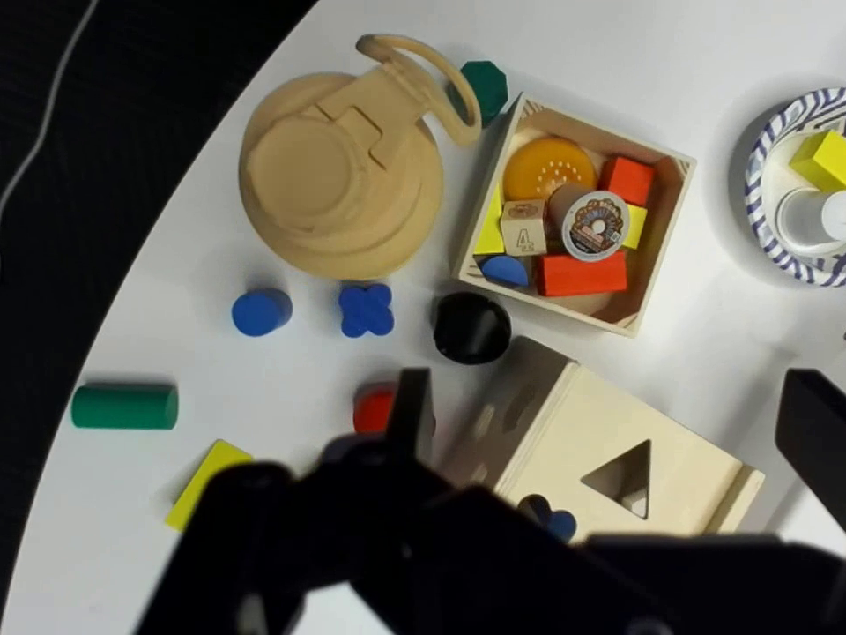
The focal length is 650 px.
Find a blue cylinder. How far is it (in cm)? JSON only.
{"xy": [261, 312], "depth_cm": 41.6}
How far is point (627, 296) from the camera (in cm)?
47.8
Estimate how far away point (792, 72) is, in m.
0.521
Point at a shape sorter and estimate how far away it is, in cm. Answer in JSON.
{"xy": [599, 427], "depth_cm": 38.0}
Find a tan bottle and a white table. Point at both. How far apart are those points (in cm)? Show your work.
Tan bottle: pixel (337, 203), depth ≈ 22.9 cm
White table: pixel (176, 344), depth ≈ 47.4 cm
Gap across the image ≈ 18.2 cm
Depth gap = 47.4 - 22.9 = 24.5 cm
Straight-line distance = sqrt(gap across the image^2 + depth gap^2) = sqrt(18.2^2 + 24.5^2) = 30.5 cm
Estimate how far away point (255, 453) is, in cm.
48.8
